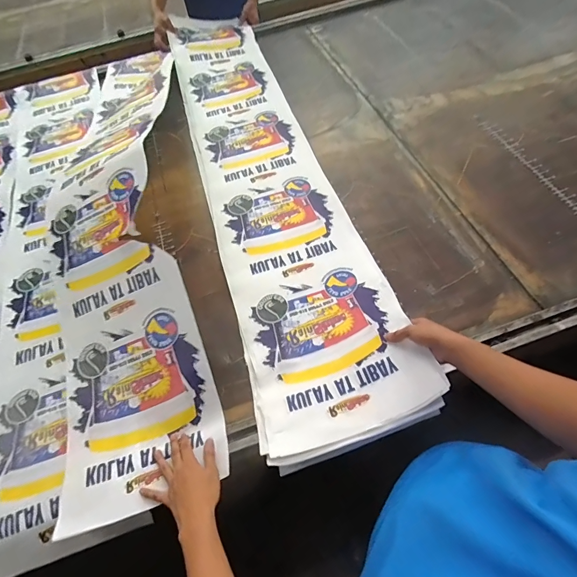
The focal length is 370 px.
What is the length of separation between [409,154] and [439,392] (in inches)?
31.39

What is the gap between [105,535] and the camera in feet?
2.081

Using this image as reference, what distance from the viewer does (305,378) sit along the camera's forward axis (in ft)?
2.468

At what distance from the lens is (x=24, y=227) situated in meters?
1.106

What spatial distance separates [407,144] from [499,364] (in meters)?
0.845

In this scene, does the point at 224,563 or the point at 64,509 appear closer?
the point at 224,563

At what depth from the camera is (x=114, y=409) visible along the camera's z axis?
0.758 meters

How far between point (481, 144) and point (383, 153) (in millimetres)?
289

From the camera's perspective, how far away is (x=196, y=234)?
1021 mm

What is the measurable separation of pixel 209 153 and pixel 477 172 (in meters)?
0.814

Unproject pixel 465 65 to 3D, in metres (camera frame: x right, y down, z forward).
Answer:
(0.703, -0.887, 1.478)

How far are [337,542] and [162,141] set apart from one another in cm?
133.1

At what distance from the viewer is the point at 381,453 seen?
0.770 m

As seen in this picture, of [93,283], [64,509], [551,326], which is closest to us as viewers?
[64,509]

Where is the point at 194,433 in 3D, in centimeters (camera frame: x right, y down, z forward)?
(-18.2, 27.9, 71.5)

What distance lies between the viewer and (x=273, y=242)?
97.4cm

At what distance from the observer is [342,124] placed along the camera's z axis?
1.255 metres

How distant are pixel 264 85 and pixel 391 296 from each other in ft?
3.518

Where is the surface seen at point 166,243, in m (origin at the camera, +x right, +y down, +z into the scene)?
(-0.334, -0.125, 1.018)

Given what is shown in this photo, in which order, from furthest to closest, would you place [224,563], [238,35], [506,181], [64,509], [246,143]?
[238,35], [246,143], [506,181], [64,509], [224,563]

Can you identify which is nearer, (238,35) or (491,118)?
(491,118)

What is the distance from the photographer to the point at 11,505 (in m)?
0.682

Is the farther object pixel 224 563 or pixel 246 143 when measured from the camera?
pixel 246 143
